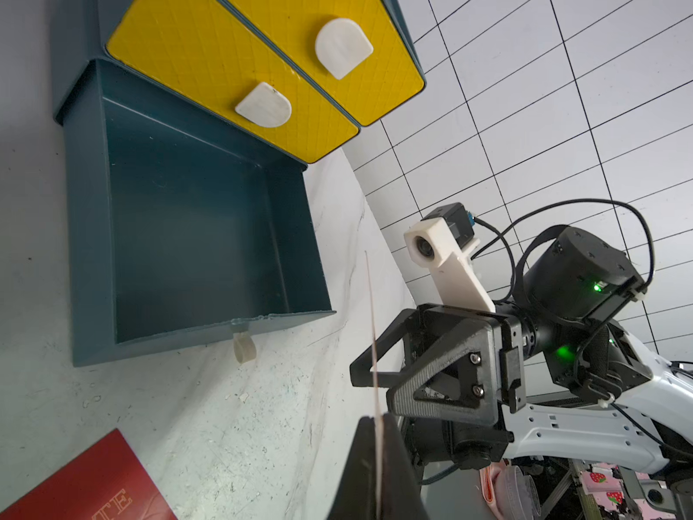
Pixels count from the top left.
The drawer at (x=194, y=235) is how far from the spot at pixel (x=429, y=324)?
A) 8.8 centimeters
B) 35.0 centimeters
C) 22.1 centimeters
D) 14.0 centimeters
C

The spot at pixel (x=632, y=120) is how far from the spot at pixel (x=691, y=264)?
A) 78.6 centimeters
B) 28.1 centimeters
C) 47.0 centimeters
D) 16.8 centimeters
B

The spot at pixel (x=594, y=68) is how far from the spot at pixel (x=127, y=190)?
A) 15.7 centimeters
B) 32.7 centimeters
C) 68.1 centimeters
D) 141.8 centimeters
C

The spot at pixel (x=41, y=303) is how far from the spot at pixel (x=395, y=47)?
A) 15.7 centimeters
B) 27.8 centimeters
B

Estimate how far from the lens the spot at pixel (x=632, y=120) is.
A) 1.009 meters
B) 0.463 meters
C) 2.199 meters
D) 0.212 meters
B

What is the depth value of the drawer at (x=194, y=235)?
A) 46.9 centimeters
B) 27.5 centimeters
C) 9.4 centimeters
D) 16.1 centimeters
B

